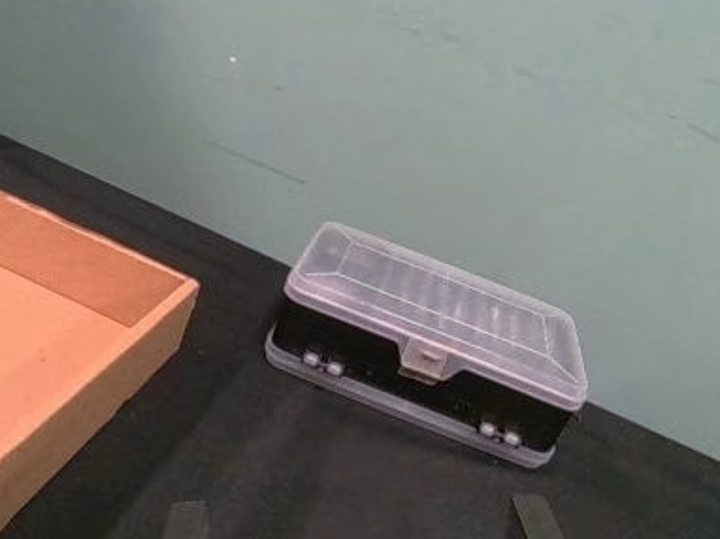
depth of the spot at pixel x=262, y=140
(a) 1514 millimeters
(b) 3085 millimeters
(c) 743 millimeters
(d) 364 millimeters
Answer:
c
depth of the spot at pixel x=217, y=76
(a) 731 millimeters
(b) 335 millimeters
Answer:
a
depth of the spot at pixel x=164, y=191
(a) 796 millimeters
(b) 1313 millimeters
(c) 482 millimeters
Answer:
a
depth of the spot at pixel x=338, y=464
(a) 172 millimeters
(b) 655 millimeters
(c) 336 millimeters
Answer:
c
